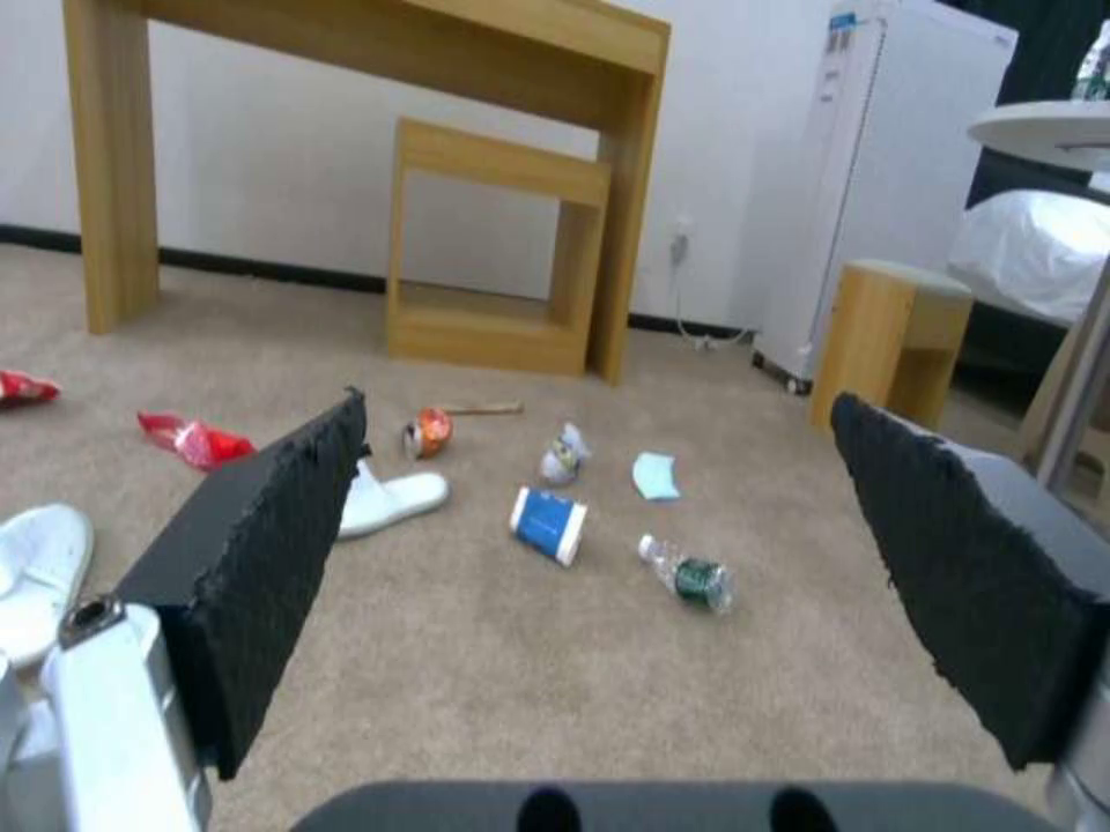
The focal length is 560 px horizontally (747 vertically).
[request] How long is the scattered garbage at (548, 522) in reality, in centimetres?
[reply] Estimated 12.3 cm.
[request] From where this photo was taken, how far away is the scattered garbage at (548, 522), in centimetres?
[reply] Looks like 91.7 cm.
